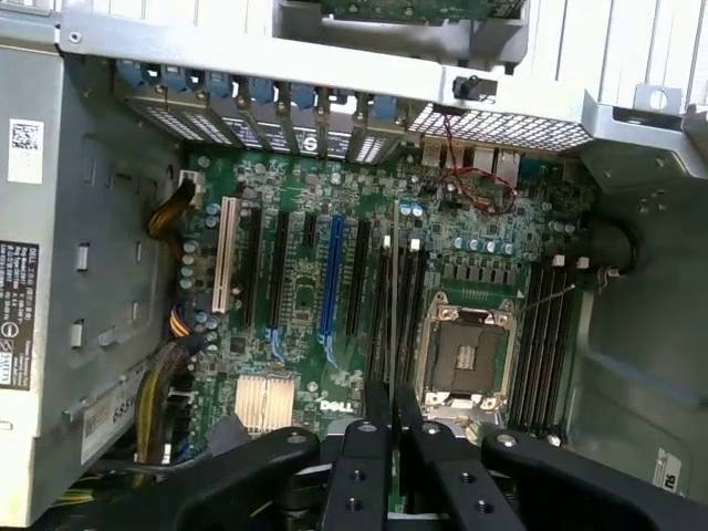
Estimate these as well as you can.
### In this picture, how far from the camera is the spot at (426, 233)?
About 0.35m.

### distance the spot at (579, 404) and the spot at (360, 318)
About 0.20m.

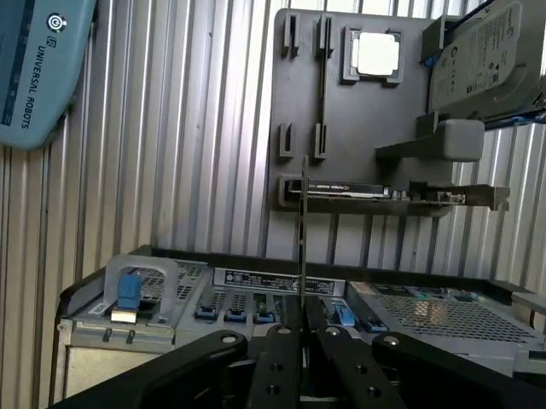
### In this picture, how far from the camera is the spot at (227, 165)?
About 0.37m.

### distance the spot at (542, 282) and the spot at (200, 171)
About 0.43m.

